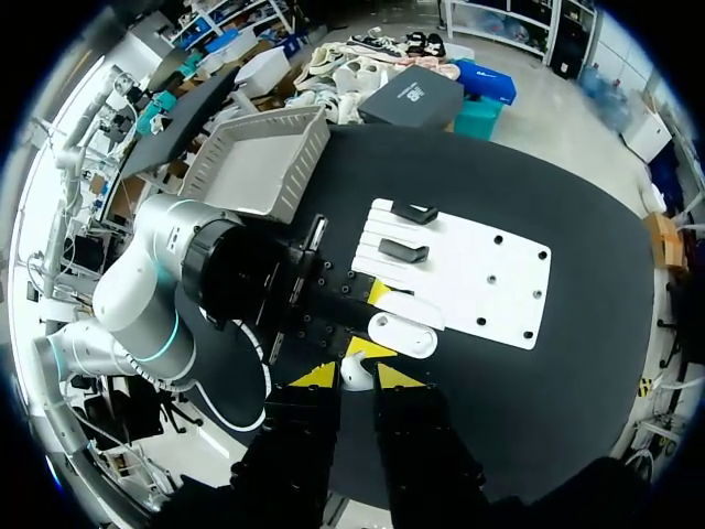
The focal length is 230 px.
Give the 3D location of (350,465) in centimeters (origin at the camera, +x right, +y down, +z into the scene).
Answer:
(-1.1, 31.5, 29.3)

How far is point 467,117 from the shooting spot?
842 millimetres

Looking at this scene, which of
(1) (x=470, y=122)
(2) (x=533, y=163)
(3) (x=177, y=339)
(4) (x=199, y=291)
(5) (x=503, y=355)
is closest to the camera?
(4) (x=199, y=291)

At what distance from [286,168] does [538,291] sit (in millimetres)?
417

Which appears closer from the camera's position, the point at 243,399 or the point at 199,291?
the point at 199,291

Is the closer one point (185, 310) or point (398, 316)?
point (398, 316)

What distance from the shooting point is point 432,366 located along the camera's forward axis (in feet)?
0.972

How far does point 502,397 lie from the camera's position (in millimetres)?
258

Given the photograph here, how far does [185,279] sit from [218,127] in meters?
0.568

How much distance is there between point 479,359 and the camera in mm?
280

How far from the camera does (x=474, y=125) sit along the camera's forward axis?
87.8cm

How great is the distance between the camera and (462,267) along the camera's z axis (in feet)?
0.992

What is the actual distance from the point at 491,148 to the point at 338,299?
1.291 feet

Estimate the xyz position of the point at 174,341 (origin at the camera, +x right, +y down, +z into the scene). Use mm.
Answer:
(-237, 83, 224)

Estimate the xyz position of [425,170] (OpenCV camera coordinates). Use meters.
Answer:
(0.115, -0.180, 0.351)

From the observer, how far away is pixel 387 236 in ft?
1.108

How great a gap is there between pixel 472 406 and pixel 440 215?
28.7 centimetres

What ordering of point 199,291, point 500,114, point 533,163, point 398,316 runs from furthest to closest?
1. point 500,114
2. point 533,163
3. point 398,316
4. point 199,291

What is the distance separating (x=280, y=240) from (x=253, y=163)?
23.6cm

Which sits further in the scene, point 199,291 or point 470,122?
point 470,122

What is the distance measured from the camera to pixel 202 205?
20.8 centimetres

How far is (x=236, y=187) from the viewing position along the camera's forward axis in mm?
460

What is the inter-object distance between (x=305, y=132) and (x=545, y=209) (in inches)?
16.76
